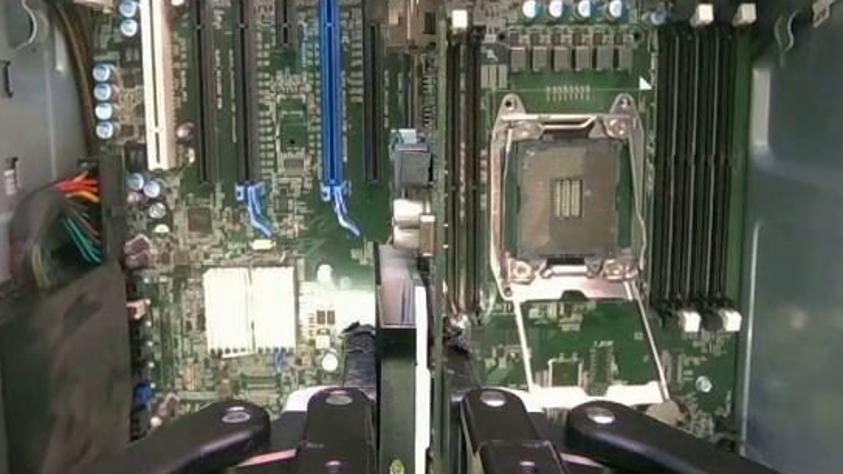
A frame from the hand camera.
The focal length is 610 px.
1. would the empty CPU socket be more than 50 mm across
(1) No (2) Yes
2
2. Of the gpu and the empty CPU socket, which is a longer way from the camera?
(1) the empty CPU socket (2) the gpu
1
